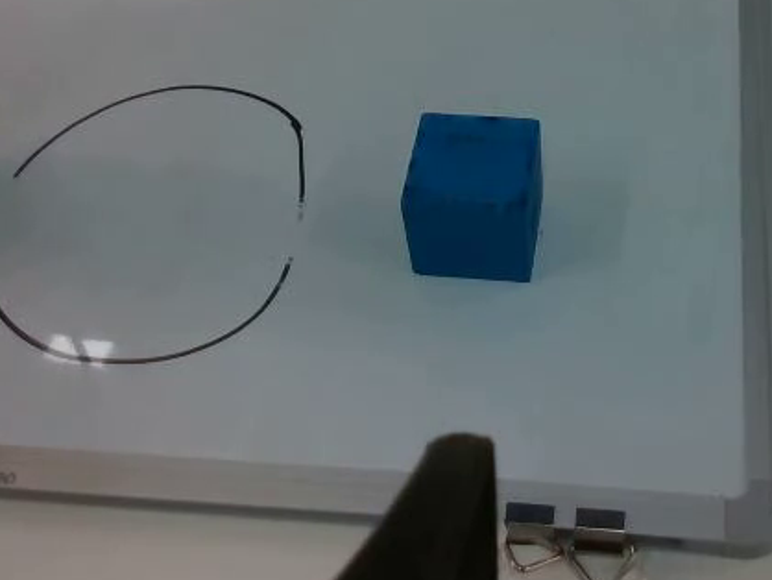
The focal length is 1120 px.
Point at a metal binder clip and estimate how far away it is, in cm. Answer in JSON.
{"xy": [601, 529], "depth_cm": 39.4}
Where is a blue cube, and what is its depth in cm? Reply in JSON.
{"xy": [473, 180], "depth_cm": 44.1}
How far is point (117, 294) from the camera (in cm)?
47.7
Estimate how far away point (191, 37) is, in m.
0.581
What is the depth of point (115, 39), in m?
0.583
